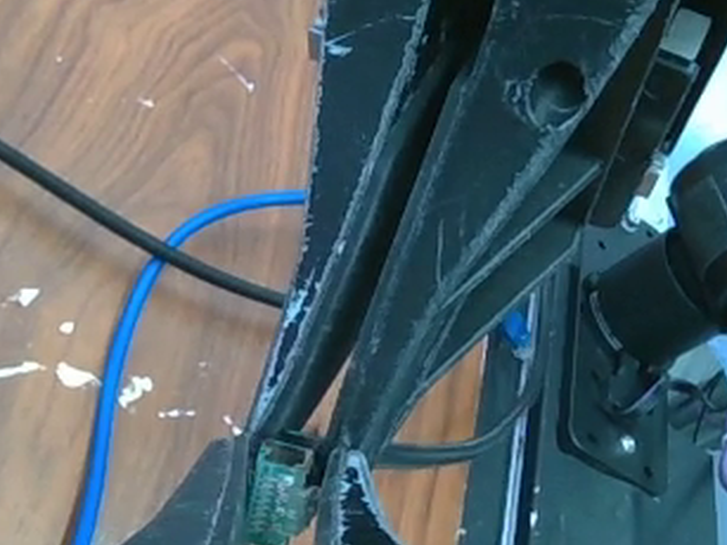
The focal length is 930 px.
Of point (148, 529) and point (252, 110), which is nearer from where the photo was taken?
point (148, 529)

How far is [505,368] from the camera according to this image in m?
0.48

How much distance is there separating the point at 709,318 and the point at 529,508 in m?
0.14

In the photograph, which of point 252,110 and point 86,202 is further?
point 252,110

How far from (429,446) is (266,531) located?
0.913ft

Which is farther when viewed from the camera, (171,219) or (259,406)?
(171,219)

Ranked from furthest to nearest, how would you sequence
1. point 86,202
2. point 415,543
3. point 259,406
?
point 415,543, point 86,202, point 259,406

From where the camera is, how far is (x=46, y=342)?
33.6cm

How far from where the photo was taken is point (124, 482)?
326mm

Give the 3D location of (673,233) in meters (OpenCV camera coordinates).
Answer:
(0.161, -0.020, 0.485)

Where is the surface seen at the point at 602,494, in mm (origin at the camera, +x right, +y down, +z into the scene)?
(121, 112, 465)

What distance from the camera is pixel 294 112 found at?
480mm

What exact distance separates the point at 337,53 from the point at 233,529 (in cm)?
7.5

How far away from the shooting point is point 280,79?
19.19 inches

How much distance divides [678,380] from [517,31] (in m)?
0.44

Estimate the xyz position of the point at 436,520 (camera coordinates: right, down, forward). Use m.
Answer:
(0.032, 0.109, 0.402)

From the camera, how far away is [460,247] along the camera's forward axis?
0.14 meters

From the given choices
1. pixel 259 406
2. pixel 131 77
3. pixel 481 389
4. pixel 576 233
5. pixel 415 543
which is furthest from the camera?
pixel 481 389

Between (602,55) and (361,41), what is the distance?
0.04 meters

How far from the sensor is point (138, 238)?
371 millimetres

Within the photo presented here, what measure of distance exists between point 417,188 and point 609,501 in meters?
0.36

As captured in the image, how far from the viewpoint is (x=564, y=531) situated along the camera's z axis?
43.6 cm

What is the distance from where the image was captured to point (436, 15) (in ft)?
0.47
